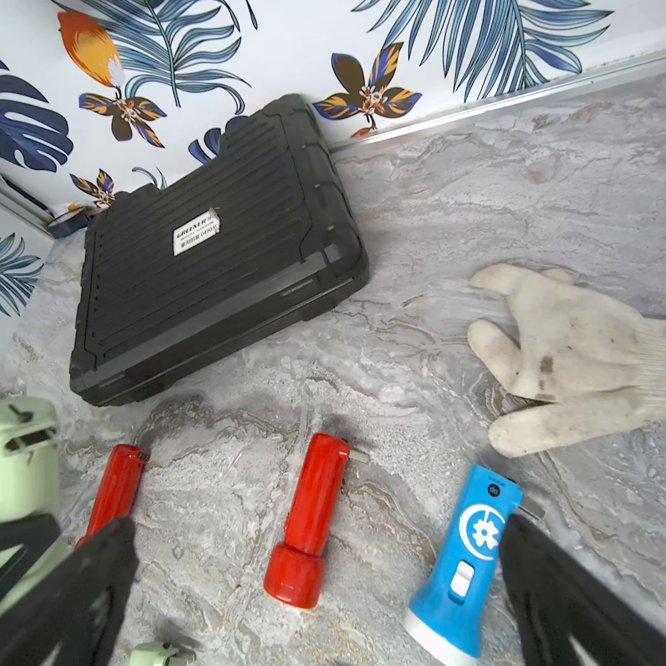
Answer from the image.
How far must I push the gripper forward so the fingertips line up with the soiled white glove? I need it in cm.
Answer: ~18.3 centimetres
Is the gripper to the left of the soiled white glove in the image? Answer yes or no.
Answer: yes
